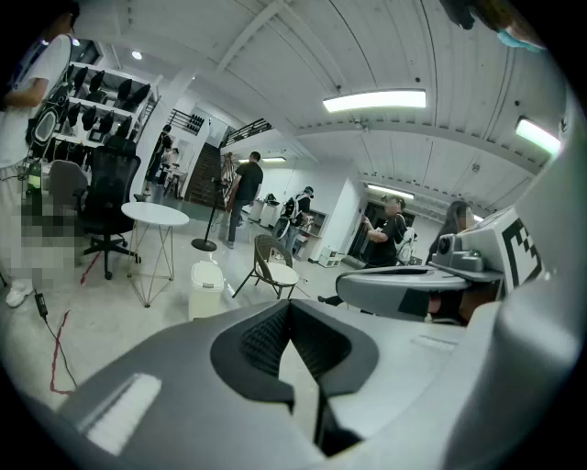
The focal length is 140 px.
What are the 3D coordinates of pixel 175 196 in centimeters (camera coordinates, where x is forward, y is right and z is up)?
(307.1, -313.0, 97.3)

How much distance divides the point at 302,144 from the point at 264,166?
2928 mm

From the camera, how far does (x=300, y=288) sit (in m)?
2.019

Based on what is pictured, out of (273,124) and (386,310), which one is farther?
(273,124)

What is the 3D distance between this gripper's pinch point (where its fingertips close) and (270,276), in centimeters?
101.8

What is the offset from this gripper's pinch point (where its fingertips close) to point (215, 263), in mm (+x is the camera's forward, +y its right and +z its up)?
(1591, -1022, -369)

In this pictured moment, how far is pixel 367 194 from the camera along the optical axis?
15.692ft

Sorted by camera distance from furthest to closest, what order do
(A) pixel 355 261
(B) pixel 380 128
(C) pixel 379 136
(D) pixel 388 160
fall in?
(A) pixel 355 261 > (D) pixel 388 160 > (C) pixel 379 136 > (B) pixel 380 128

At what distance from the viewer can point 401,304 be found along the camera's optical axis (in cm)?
7.3

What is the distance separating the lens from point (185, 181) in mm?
3116

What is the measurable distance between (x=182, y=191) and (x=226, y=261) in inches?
110.85

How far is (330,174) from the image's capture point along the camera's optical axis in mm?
3559

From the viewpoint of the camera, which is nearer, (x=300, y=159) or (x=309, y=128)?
(x=309, y=128)

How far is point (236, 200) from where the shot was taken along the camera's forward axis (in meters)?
2.377

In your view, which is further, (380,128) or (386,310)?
(380,128)

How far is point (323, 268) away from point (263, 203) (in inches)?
113.73

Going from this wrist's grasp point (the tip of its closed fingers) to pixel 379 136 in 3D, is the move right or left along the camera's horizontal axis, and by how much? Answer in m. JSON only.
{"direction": "right", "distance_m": 1.573}

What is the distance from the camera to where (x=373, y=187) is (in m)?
3.230

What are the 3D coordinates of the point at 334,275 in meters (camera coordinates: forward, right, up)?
(3.199, 1.065, -1.057)

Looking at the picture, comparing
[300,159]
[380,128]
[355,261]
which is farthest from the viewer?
[355,261]

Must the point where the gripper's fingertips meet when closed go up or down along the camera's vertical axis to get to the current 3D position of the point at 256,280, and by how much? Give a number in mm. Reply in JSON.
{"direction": "down", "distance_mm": 584}

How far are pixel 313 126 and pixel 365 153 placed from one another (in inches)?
52.08

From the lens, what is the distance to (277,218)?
4.535 metres

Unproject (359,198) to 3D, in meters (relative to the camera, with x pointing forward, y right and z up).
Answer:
(4.287, 2.295, 1.136)

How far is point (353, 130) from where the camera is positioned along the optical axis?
74.35 inches

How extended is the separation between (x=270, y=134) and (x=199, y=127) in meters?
5.086

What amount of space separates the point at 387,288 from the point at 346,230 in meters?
4.644
